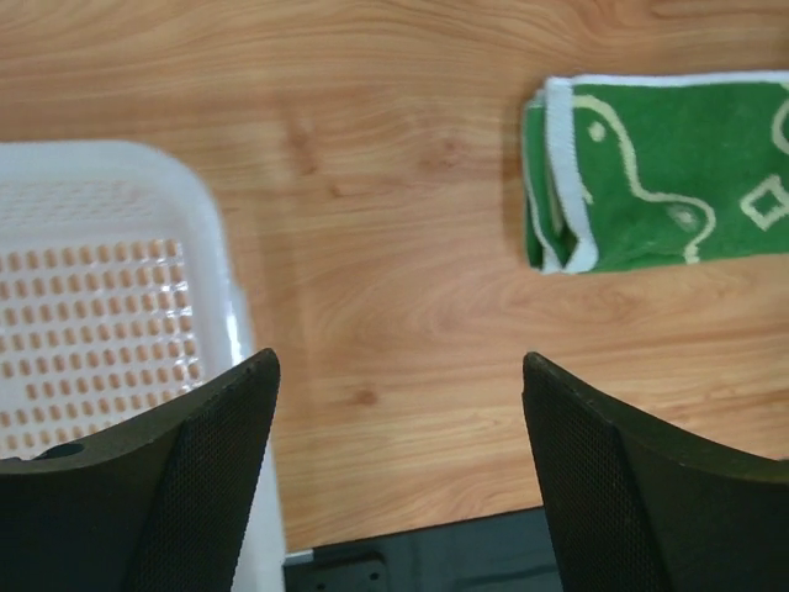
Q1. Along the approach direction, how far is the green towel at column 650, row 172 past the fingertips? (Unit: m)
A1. Looks like 0.19 metres.

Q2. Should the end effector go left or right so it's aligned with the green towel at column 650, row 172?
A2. Going by the photo, right.

